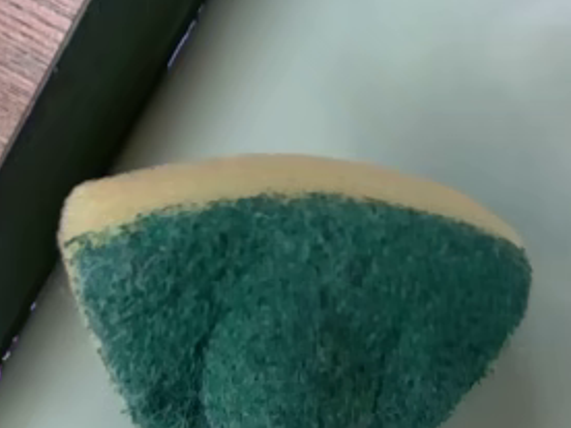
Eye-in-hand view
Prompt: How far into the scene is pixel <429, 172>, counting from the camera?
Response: roughly 0.154m

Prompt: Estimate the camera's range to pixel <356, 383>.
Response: roughly 0.081m

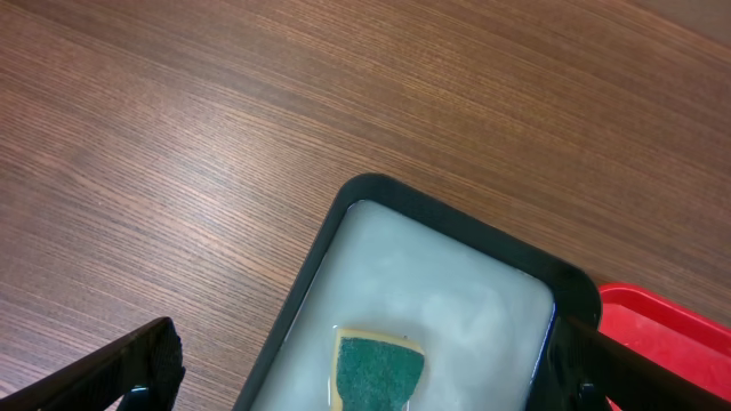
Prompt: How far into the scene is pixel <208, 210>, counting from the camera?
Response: roughly 0.267m

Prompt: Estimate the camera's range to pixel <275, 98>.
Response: roughly 0.294m

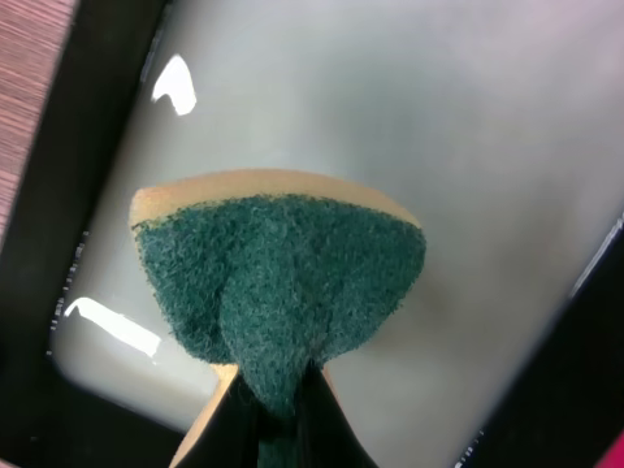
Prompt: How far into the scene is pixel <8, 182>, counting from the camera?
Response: roughly 0.153m

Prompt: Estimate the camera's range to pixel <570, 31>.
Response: roughly 0.141m

